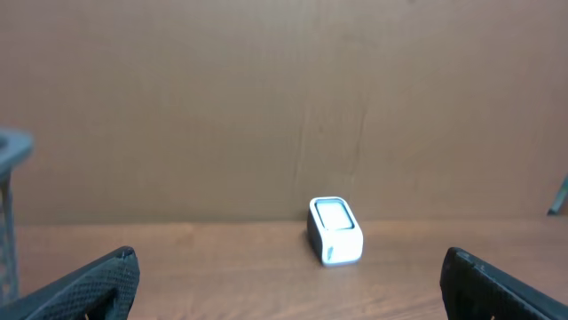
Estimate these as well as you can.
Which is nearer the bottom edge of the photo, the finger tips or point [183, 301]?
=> point [183, 301]
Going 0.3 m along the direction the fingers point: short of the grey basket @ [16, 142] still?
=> no
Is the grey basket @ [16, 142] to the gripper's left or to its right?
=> left
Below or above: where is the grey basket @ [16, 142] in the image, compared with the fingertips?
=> above
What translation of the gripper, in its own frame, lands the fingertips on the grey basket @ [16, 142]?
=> 0.247 m to the left, 0.028 m down, 0.172 m forward
